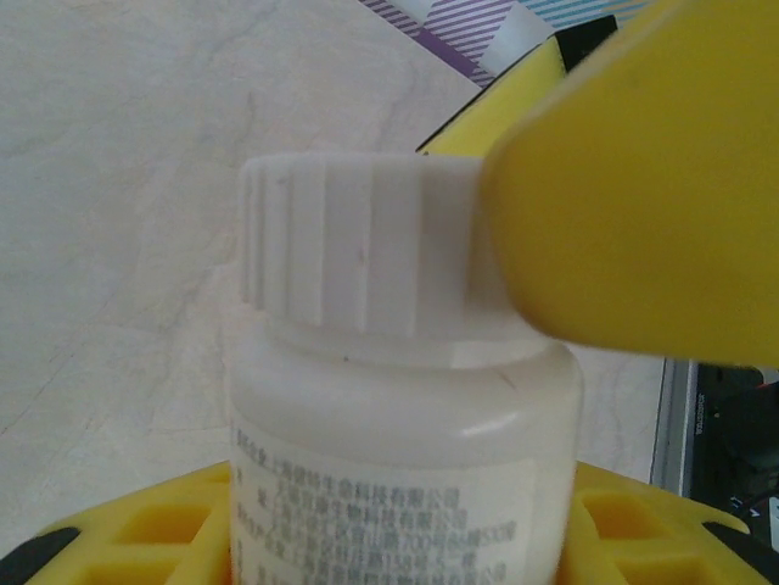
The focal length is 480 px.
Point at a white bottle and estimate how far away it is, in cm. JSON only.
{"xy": [404, 417], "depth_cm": 4.9}
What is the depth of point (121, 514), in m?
0.065
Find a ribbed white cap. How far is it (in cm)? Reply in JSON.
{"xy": [358, 240], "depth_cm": 4.9}
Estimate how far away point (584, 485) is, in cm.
7.0
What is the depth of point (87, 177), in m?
0.329
